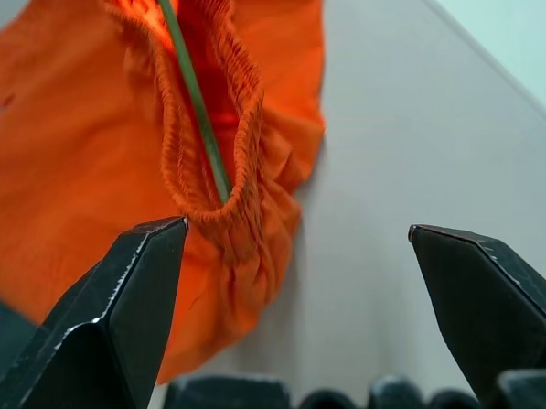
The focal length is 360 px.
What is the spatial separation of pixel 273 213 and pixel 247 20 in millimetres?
130

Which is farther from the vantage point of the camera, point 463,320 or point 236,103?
point 236,103

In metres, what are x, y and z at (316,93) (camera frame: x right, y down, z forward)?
(0.027, -0.067, 0.220)

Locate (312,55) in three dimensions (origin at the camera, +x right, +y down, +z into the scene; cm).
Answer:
(2.4, -9.2, 22.4)

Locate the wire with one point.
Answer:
(197, 107)

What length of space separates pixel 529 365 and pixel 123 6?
0.185 m

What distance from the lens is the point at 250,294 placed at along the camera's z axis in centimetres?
14.6

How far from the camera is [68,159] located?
0.676 ft

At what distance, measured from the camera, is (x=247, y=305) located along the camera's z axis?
147 mm

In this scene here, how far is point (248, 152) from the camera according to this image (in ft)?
0.444

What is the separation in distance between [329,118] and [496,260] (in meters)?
0.164

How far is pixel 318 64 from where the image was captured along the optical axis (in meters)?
0.226

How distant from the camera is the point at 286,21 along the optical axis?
0.740 ft

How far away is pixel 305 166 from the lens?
194mm

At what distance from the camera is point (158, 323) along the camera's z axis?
0.077m

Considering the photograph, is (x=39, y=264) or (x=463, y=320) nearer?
(x=463, y=320)

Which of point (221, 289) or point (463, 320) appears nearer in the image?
point (463, 320)

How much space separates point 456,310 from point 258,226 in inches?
3.06
